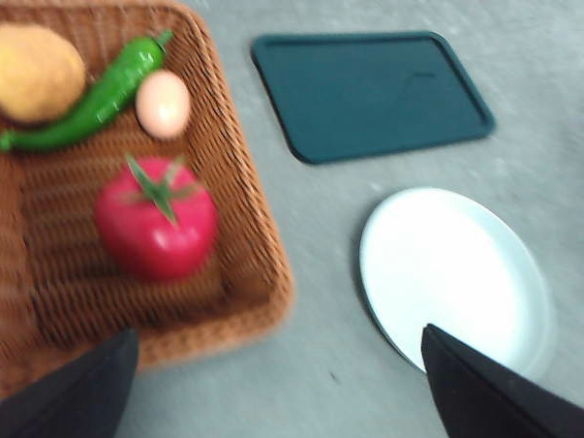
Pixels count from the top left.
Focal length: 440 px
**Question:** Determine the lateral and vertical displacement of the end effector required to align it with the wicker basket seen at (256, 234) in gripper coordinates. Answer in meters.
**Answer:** The sideways and vertical offset from the gripper's axis to the wicker basket seen at (256, 234) is 0.019 m left and 0.040 m down.

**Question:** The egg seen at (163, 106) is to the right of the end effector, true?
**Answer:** No.

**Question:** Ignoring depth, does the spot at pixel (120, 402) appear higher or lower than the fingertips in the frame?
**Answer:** In the frame, the spot at pixel (120, 402) appears lower than the fingertips.

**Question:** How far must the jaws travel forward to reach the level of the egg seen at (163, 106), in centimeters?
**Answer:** Only counting the approach direction, the egg seen at (163, 106) is forward of the fingertip plane by 26.3 cm.

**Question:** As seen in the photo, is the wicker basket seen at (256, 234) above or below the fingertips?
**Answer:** In the photo, the wicker basket seen at (256, 234) is above the fingertips.

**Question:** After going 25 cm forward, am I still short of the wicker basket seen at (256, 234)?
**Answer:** No.

